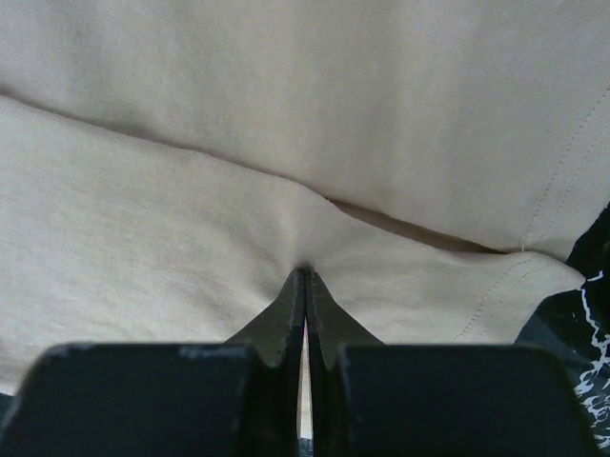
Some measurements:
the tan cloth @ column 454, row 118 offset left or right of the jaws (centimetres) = right 5.3
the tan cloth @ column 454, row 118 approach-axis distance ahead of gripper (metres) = 0.033
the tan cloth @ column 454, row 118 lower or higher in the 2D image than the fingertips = higher
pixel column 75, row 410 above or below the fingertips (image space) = below
